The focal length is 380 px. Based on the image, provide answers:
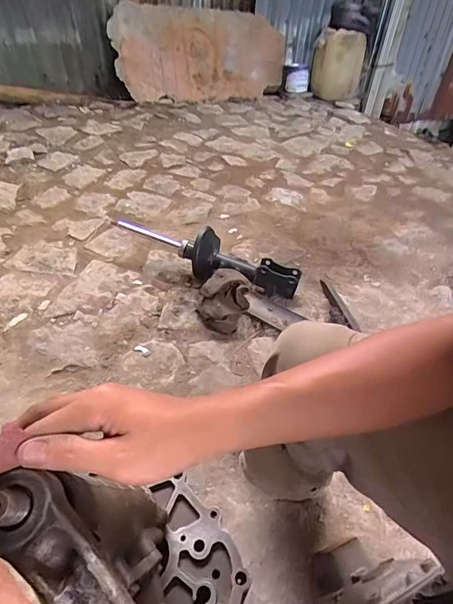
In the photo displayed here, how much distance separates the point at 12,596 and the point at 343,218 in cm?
151.6

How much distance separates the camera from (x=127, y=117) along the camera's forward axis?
196.8cm

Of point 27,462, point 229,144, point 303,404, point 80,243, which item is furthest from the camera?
point 229,144

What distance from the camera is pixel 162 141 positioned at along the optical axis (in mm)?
1851

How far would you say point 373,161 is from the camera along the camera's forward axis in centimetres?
184.6

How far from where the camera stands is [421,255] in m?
1.344

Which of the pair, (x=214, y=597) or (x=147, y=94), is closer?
(x=214, y=597)

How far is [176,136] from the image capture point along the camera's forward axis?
1894 mm

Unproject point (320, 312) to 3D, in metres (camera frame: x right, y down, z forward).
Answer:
(0.278, 0.031, 1.126)

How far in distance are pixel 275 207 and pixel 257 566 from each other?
124.0cm

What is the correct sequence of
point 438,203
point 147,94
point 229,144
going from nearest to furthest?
point 438,203, point 229,144, point 147,94

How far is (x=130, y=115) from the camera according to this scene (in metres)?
1.985

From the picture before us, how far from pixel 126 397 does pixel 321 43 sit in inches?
91.41

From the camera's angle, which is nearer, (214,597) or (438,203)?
(214,597)

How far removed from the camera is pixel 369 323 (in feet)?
3.652

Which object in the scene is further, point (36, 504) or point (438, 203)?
point (438, 203)

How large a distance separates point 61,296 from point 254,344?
0.577 meters

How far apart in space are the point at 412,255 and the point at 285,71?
155.8 cm

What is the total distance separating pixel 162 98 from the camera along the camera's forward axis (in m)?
2.180

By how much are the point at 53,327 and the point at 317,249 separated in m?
0.901

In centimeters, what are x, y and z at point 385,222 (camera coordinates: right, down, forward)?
(63.0, -31.4, 150.3)

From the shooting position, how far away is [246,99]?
7.625ft

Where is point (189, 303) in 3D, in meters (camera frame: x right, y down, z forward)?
(-0.108, 0.004, 1.095)
